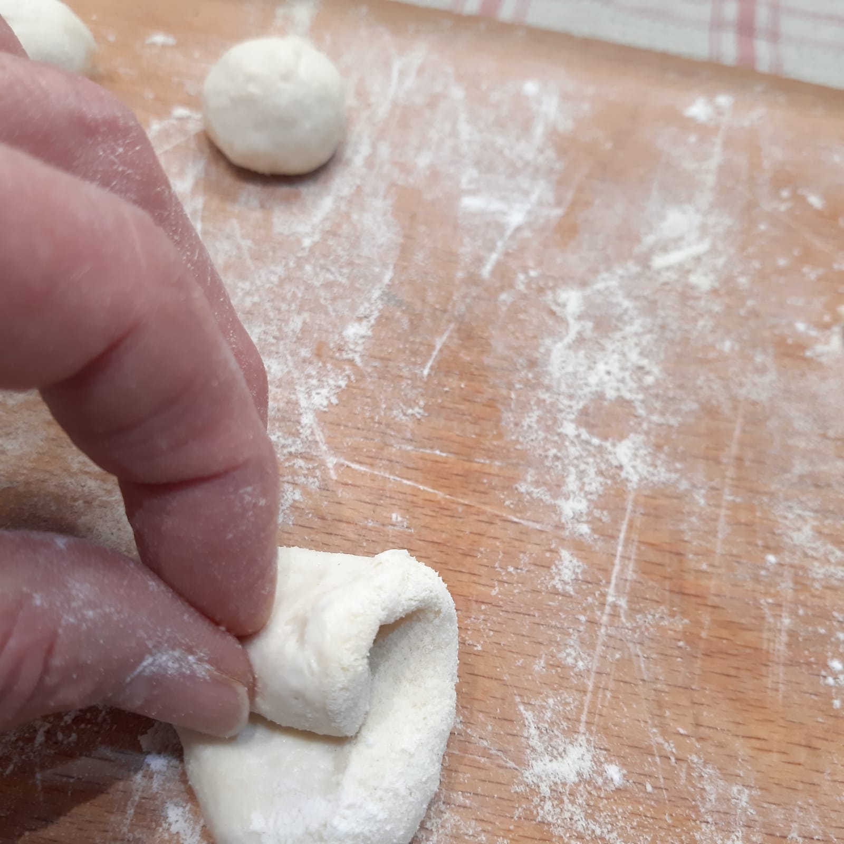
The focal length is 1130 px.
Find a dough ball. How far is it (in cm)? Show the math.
Location: (275, 105)
Opposite edges: (208, 75), (341, 137)
Size in the image = sqrt((341 - 208)**2 + (137 - 75)**2) = 147 px
Actual size ~ 3.1 cm
Distance from the camera = focal length * actual size / size in the image = 1130 * 3.1 / 147 = 23.8 cm
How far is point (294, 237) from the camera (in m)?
0.238
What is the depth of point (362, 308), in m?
0.229
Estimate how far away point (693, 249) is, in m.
0.250
